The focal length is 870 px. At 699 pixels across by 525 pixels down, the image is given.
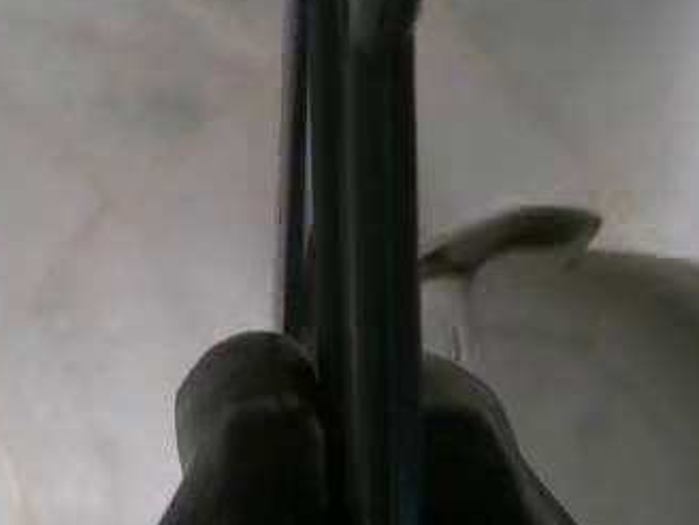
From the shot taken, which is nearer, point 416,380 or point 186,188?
point 416,380

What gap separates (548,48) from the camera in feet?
1.99

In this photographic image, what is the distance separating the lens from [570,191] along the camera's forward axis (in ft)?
2.05

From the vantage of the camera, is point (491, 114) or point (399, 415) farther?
point (491, 114)

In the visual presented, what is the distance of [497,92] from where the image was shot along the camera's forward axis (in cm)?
60.9

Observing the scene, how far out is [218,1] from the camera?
586mm

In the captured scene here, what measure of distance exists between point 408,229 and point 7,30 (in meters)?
0.59

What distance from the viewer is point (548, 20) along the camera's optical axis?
60.5cm

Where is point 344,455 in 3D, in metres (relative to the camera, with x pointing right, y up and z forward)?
(0.000, -0.015, 0.065)

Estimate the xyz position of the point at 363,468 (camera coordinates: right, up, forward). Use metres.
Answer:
(0.001, -0.015, 0.063)

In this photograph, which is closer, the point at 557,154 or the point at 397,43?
the point at 397,43

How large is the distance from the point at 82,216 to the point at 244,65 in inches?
6.17

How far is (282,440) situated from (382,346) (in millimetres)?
13

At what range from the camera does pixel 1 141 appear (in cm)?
59.0

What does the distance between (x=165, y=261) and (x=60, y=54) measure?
0.528 ft

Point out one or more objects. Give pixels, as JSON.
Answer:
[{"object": "hanger", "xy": [367, 99]}]

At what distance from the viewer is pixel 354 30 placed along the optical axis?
0.07 meters

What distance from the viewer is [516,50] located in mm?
606
